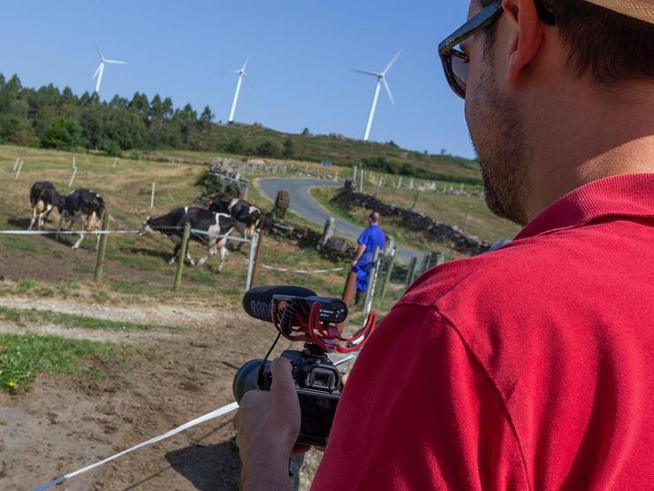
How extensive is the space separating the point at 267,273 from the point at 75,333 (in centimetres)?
1052

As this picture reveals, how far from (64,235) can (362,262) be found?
1025cm

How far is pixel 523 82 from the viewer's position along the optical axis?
118 cm

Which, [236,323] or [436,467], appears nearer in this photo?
[436,467]

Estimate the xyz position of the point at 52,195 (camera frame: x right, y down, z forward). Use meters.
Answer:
(-8.12, -1.49, 21.50)

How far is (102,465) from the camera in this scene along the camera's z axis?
16.5 ft

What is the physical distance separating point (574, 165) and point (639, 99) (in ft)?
0.44

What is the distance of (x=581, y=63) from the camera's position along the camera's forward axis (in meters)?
1.10

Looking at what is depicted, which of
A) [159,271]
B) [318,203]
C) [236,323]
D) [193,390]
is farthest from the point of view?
[318,203]

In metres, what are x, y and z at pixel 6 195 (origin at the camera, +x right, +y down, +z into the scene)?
(-11.96, -1.85, 27.14)

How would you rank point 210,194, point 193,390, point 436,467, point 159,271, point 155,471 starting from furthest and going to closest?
point 210,194 > point 159,271 > point 193,390 > point 155,471 > point 436,467

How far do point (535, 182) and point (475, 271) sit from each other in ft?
1.15

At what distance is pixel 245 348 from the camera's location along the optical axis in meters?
9.80

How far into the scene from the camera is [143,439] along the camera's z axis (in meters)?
5.70

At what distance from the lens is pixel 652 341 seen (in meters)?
0.91

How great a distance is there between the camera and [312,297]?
1.80 metres

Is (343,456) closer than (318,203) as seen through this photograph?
Yes

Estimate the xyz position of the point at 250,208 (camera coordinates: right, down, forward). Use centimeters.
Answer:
(-274, -133, 2609)

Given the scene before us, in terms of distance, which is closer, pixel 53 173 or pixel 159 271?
pixel 159 271

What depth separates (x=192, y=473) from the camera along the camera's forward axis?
5.41m

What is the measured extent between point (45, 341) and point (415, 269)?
16022mm

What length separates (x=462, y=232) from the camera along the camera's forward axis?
37562mm

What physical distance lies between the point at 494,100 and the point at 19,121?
83185 millimetres
